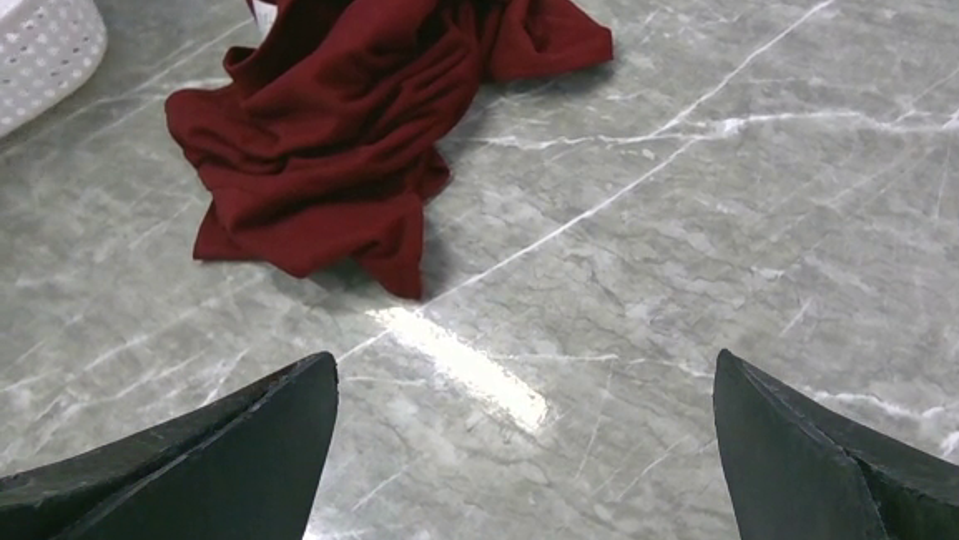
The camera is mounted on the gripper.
1. Is the red cloth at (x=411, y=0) sitting left or right of the fingertips?
[A] left
[B] right
A
2. How much approach distance remains between the fingertips and the red cloth?
[A] 0.138 metres
[B] 0.067 metres
[C] 0.284 metres
C
